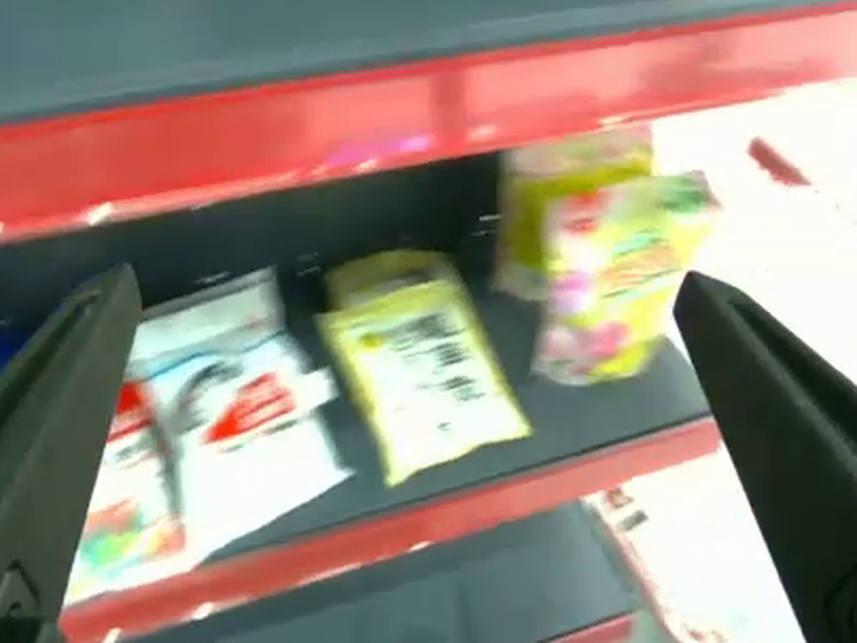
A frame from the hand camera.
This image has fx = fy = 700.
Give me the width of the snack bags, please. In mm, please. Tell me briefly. Approximately 145 millimetres.
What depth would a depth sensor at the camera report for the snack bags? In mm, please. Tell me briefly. Roughly 644 millimetres from the viewpoint.
